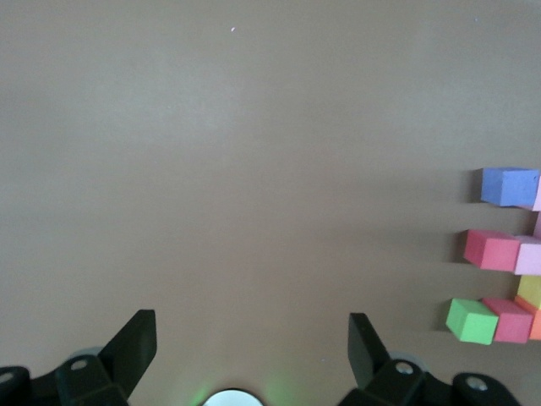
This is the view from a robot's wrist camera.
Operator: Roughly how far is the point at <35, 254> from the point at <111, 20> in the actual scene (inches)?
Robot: 19.3 inches.
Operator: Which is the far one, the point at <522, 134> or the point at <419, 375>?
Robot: The point at <522, 134>.
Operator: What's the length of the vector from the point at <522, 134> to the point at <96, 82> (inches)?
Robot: 31.3 inches.
